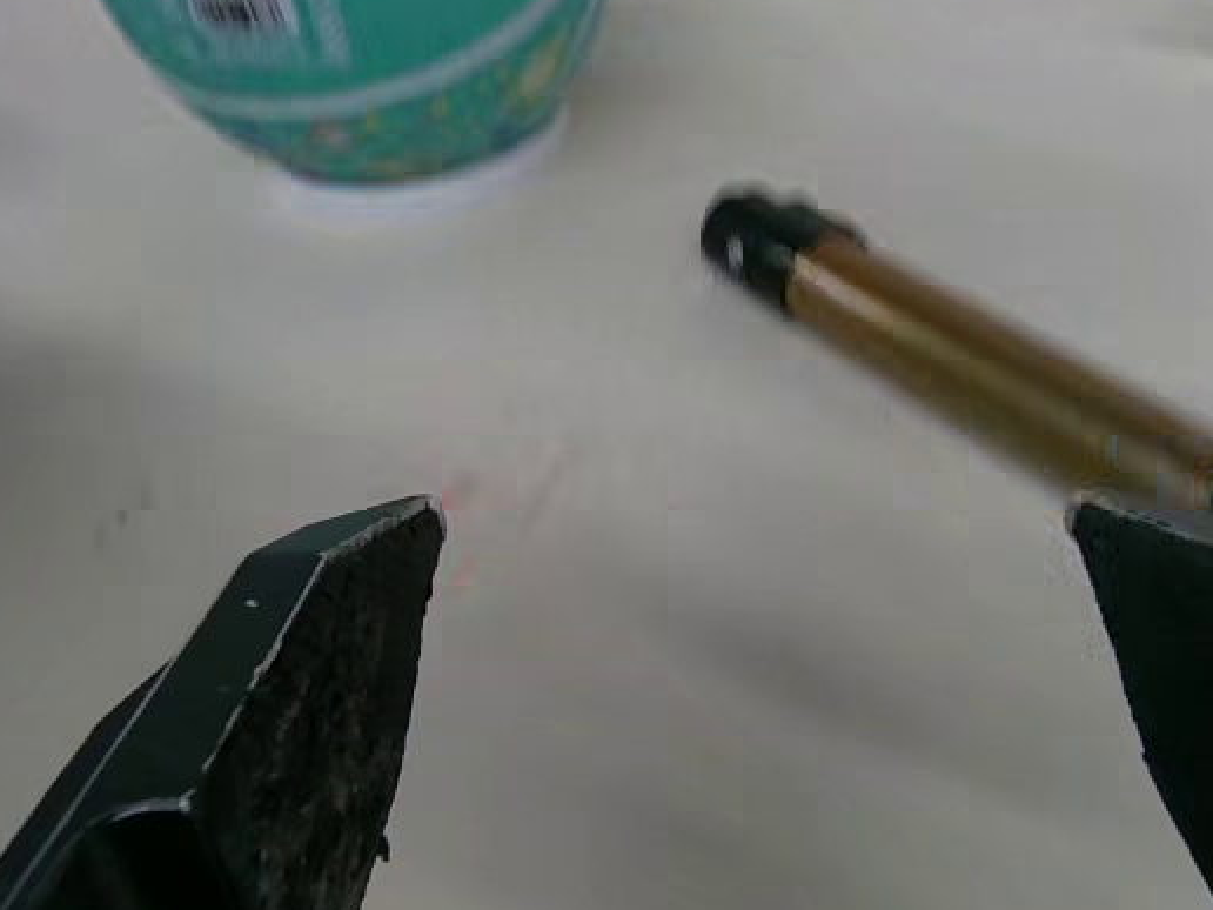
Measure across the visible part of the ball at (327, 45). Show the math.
True size ≈ 14.5 cm
Endpoints: (135, 45), (588, 45)
Size in pixels = 588 - 135 = 453 px
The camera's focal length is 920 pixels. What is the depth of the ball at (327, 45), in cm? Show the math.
Distance = focal length · true size / size in pixels = 920 · 14.5 / 453 = 29.4 cm
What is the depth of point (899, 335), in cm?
24.4
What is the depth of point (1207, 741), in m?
0.07
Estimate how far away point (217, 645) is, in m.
0.07
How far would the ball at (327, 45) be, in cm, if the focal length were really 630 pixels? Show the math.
Distance = focal length · true size / size in pixels = 630 · 14.5 / 453 = 20.2 cm
